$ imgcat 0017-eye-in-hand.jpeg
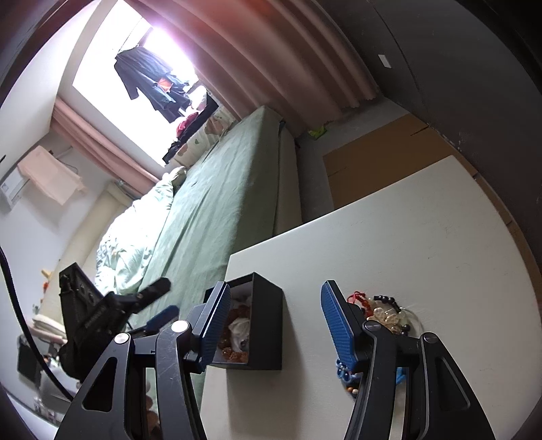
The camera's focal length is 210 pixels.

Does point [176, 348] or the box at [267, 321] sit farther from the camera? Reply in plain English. The box at [267, 321] is more distant.
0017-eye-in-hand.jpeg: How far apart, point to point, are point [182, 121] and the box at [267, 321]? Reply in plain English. approx 233.3 cm
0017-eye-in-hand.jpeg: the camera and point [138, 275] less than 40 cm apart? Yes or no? no
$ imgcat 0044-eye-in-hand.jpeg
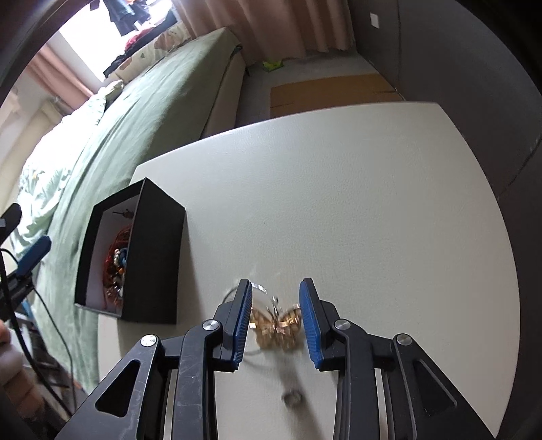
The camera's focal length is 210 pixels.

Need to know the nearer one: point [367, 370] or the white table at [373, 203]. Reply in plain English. Looks like point [367, 370].
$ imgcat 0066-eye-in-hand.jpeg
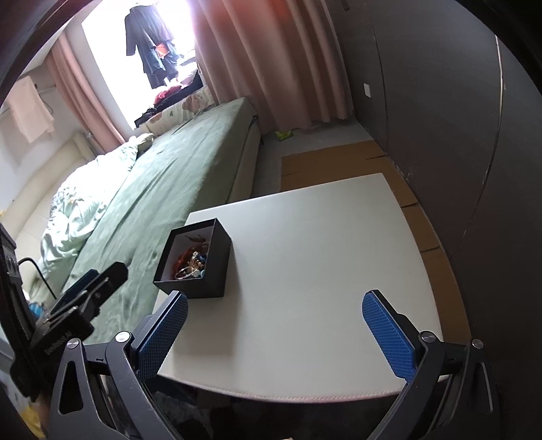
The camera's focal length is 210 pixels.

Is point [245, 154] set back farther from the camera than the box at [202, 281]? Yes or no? yes
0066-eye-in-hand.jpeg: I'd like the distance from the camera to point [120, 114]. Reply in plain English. I'd say 138.8 cm.
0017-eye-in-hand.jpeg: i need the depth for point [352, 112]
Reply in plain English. Its depth is about 131.5 cm.
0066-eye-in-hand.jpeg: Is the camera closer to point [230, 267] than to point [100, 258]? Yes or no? yes
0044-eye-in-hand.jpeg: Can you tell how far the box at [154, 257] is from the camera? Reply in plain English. That's 15.1 cm.
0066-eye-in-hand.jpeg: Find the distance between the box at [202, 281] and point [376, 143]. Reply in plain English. Roughly 134.5 cm.
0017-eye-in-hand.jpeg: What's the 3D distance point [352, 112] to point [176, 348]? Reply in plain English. Close to 170.6 cm.
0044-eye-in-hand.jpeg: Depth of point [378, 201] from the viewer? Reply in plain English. Roughly 13.7 cm from the viewpoint.
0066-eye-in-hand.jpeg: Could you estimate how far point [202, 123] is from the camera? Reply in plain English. Approximately 114.2 cm.
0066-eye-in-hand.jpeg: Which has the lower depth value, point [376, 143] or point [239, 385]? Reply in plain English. That's point [239, 385].
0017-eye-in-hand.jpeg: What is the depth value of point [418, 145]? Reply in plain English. Around 74.6 cm.
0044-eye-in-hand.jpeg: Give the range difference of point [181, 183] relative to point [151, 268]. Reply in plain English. Around 6.5 cm deeper.
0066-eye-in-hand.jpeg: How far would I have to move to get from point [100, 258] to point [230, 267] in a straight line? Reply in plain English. Around 54.7 cm.
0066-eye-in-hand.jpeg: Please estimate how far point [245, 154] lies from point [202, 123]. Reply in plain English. About 43.1 cm.
